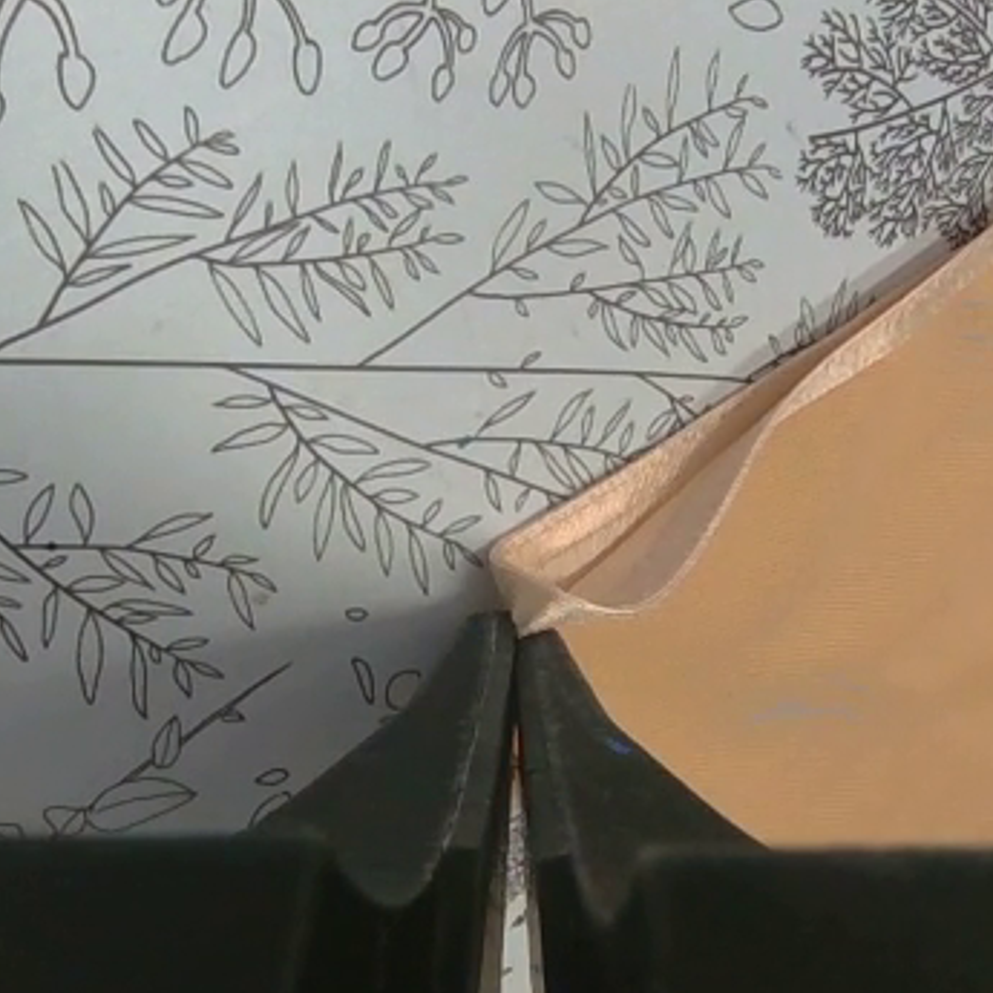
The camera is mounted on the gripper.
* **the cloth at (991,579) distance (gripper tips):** 108 millimetres
